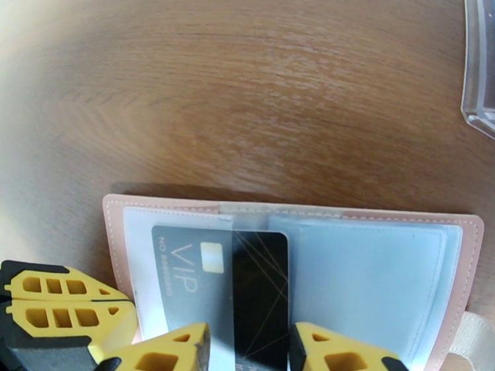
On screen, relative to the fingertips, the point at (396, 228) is higher.
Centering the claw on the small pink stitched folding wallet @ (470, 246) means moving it 81 millimeters to the right and 26 millimeters up.
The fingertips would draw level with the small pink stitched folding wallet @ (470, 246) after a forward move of 5 millimeters.
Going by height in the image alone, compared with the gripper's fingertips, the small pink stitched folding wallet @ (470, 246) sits higher.
